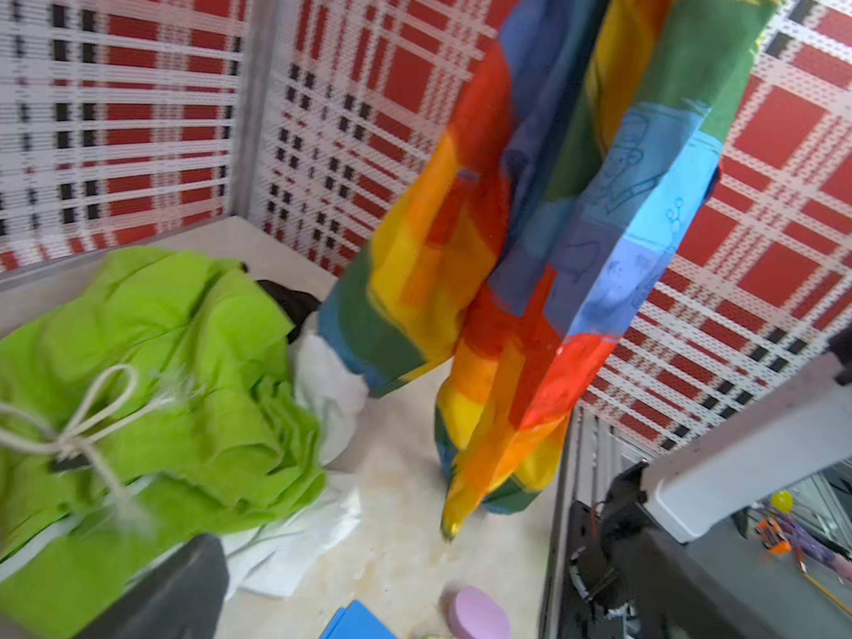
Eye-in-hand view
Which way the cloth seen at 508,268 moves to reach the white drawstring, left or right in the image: left.
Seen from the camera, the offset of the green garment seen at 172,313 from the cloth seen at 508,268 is 0.29 m left, 0.03 m down and 0.09 m forward.
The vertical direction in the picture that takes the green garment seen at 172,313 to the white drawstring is down.
